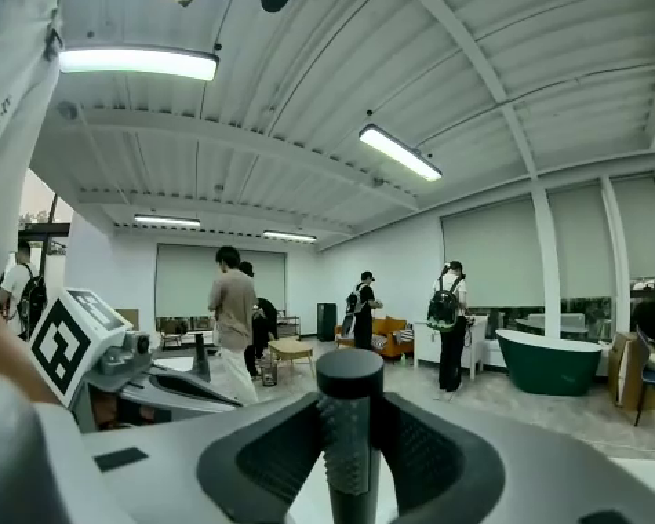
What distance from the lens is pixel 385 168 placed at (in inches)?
100.99

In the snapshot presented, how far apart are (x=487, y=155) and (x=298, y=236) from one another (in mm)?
3444

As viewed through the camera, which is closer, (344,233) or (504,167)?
(504,167)

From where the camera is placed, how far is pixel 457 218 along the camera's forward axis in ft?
9.913

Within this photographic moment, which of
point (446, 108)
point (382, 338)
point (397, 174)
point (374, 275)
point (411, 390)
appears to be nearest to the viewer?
point (446, 108)

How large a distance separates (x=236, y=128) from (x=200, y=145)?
21.11 inches

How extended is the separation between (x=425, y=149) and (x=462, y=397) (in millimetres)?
2802

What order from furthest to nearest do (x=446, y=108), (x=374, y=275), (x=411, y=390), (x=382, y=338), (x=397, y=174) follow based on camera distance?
(x=374, y=275) → (x=382, y=338) → (x=397, y=174) → (x=411, y=390) → (x=446, y=108)

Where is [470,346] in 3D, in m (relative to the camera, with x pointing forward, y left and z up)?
(2.119, -1.809, -1.052)

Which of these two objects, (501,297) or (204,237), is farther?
(204,237)

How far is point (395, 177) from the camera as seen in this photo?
2.731m

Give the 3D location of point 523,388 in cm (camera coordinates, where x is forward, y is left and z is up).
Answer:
(141.2, -210.9, -133.2)

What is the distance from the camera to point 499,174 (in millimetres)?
2190

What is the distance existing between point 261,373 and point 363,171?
9.590 feet

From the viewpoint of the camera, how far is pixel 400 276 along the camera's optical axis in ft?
12.422

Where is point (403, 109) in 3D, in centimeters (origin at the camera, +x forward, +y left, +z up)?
(162.3, -63.9, 140.7)

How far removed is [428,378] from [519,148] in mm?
3129

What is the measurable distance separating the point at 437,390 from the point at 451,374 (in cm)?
27.8

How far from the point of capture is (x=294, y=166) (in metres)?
2.552

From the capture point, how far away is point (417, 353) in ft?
9.217

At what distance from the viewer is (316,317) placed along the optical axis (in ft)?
17.977

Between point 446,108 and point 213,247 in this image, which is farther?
point 213,247

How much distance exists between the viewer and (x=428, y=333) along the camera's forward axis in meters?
2.697
